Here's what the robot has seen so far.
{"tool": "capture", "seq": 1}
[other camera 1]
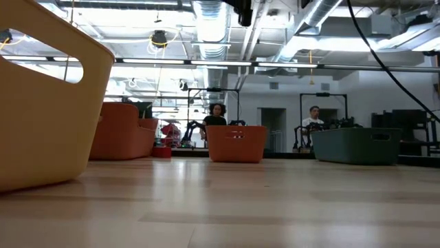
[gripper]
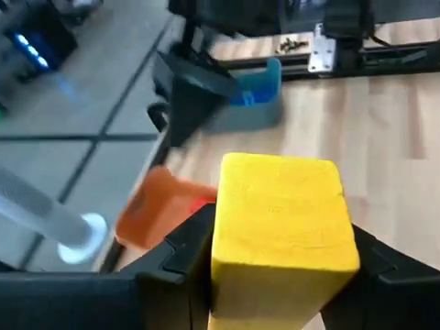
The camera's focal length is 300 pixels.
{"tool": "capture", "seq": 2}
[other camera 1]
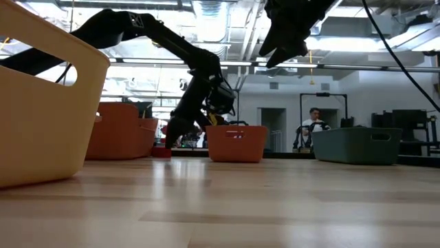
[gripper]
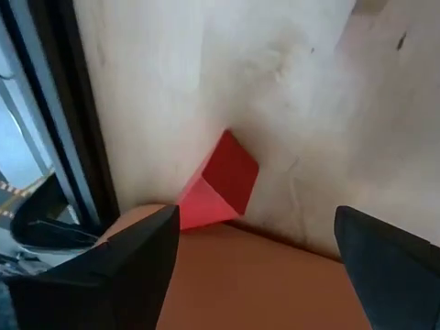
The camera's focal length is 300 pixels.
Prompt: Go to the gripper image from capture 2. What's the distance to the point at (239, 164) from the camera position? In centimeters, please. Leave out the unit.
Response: 13.0

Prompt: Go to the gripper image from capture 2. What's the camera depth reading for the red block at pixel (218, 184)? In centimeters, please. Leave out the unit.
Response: 11.8

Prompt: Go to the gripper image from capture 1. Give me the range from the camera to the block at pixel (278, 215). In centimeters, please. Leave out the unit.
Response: 6.1

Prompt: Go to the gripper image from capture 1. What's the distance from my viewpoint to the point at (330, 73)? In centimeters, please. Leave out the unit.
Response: 64.6

